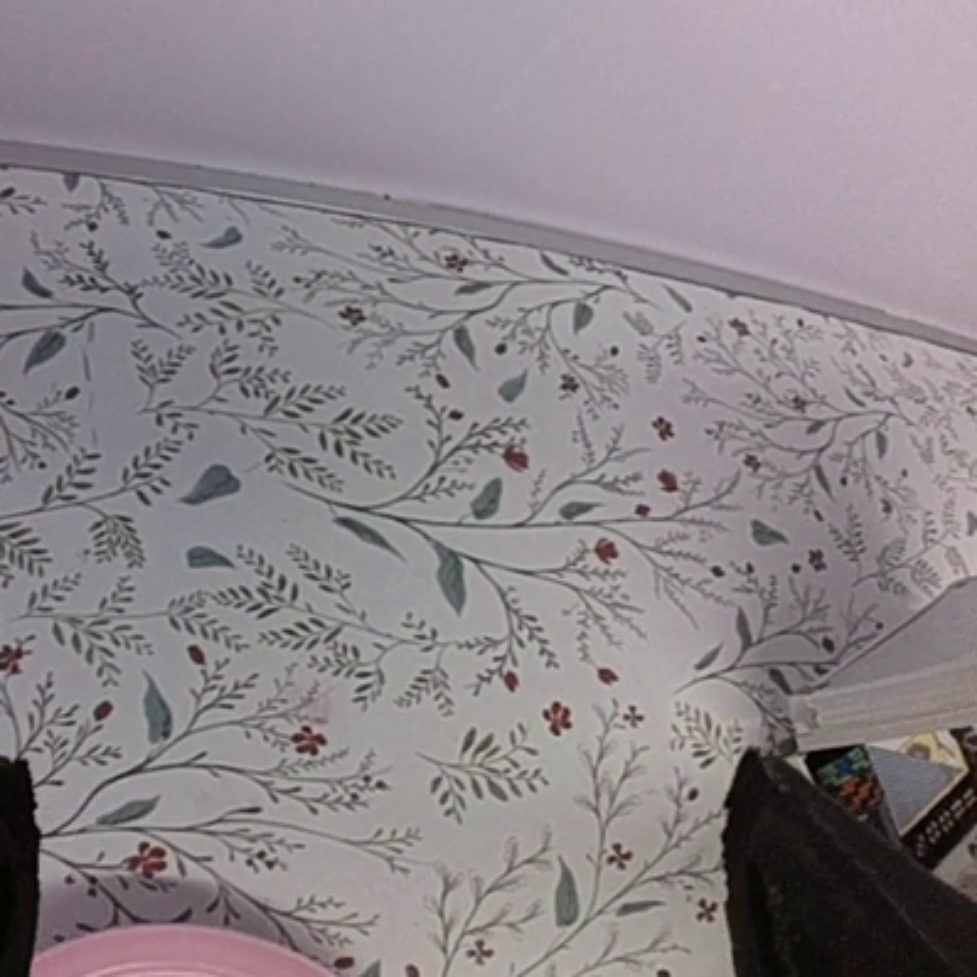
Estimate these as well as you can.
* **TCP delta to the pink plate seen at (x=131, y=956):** 96 mm to the left / 223 mm down / 82 mm forward
